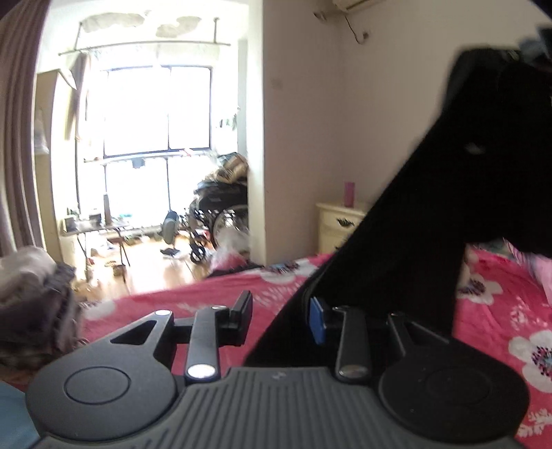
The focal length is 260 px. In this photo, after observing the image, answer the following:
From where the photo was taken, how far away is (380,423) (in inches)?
1.66

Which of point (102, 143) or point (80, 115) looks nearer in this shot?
point (80, 115)

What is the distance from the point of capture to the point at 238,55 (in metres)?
2.221

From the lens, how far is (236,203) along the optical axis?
2.156 meters

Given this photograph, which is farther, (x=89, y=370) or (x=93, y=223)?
(x=93, y=223)

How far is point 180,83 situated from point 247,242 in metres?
2.477

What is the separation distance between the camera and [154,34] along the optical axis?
220.2 centimetres

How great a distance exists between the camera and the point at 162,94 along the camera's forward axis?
2.772 m

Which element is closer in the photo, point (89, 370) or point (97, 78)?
point (89, 370)

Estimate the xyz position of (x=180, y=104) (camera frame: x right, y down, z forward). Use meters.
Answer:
(-1.285, -1.738, 2.929)

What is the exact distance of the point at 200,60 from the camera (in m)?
2.730

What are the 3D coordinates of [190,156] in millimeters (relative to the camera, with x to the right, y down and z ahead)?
(-1138, -1036, 3131)

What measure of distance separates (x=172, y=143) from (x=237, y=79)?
124.5cm

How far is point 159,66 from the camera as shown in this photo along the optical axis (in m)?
2.615

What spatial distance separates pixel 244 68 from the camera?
2.158 metres

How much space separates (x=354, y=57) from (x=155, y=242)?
9.243 ft

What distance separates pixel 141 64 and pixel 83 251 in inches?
97.59
